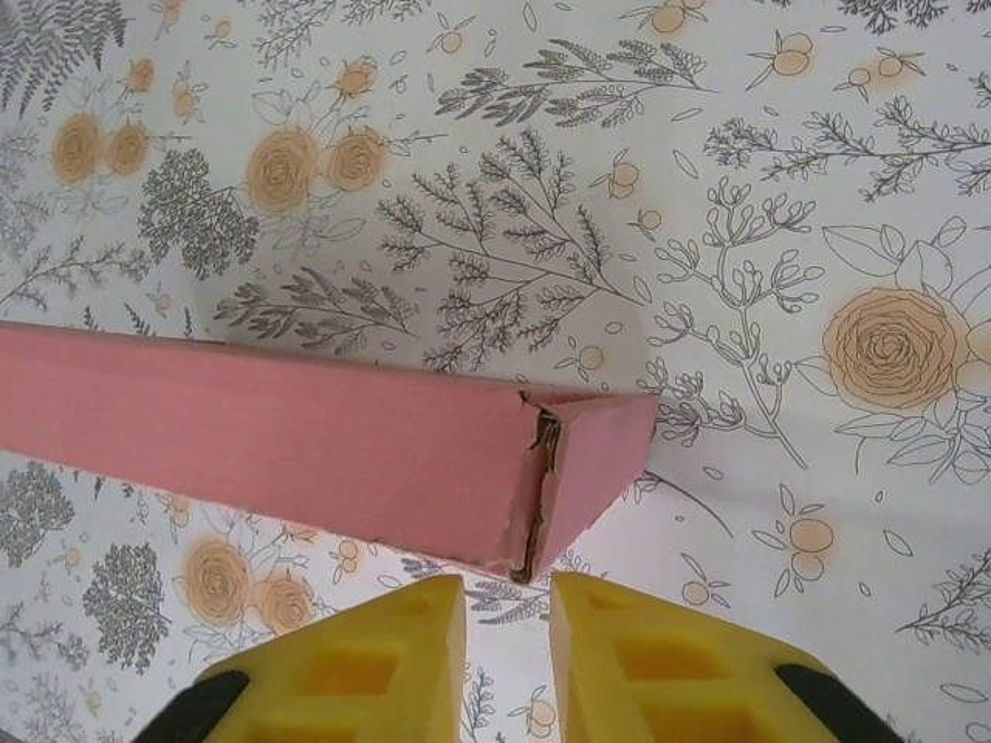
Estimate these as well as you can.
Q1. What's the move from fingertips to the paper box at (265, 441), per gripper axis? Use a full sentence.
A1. Your fingertips get to the paper box at (265, 441) if you move the hand 4.9 cm left, 0.6 cm up and 3.8 cm forward.

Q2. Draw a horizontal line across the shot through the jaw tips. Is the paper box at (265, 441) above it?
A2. Yes.

